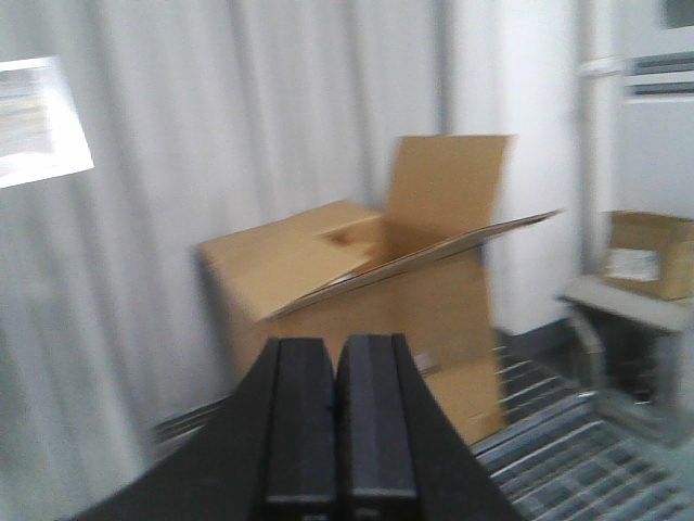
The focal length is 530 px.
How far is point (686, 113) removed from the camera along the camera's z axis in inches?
51.38

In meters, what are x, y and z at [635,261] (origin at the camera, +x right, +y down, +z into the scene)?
(0.773, 0.061, 1.380)

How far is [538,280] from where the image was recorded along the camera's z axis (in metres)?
1.775

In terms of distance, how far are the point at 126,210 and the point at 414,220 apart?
75.0 centimetres

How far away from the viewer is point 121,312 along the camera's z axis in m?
1.429

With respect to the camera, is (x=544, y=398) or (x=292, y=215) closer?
(x=544, y=398)

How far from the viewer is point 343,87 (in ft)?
5.024

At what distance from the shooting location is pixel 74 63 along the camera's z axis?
49.64 inches

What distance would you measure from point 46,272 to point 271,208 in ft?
1.963

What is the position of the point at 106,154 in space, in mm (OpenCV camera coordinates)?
(-569, -206, 1345)

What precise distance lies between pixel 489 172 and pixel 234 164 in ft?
2.358

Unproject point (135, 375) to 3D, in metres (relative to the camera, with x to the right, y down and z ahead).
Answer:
(-0.554, 0.384, 1.496)

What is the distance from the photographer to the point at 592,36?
5.037 ft

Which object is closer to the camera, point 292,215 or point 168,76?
point 168,76

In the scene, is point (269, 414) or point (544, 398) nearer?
point (269, 414)

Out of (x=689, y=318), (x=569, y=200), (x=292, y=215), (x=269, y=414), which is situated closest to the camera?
(x=269, y=414)

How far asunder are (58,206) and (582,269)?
158.7cm

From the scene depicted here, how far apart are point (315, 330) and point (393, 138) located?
31.15 inches

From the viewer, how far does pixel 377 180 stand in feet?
5.198

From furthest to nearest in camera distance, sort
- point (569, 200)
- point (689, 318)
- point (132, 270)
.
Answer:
point (569, 200), point (132, 270), point (689, 318)

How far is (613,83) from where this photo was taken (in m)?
1.493

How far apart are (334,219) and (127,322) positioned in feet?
2.052

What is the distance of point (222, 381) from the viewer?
1.615 metres
